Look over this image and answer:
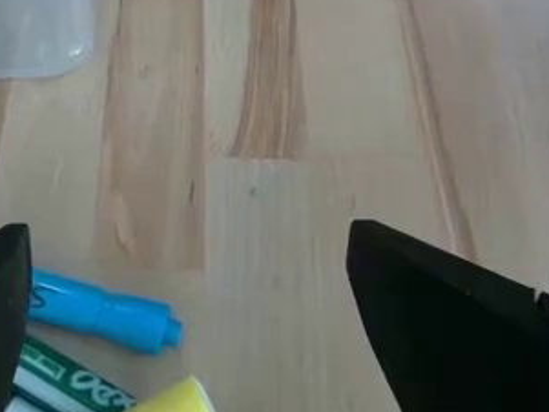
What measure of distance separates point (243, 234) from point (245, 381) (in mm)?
54

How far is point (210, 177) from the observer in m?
0.243

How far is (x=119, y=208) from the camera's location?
0.231 metres

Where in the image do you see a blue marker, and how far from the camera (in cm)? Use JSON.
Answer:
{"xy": [90, 309], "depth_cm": 19.9}

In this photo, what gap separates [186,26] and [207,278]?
0.121 meters

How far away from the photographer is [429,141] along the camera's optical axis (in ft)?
0.871

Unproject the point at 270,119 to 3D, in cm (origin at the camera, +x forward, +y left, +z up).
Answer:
(25.9, 0.2, 3.7)

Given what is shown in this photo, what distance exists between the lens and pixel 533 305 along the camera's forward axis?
82 millimetres

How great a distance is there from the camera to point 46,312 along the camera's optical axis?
19.8cm

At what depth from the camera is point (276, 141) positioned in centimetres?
25.4

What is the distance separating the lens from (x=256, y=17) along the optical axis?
0.280 metres

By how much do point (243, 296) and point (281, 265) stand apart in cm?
1.9

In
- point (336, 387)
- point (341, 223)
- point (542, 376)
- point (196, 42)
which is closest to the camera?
point (542, 376)

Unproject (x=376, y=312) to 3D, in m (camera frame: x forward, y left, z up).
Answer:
(0.104, -0.016, -0.017)

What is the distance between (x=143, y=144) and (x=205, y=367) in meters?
0.092

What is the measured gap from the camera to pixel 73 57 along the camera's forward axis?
9.89 inches

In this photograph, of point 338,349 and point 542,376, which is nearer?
point 542,376
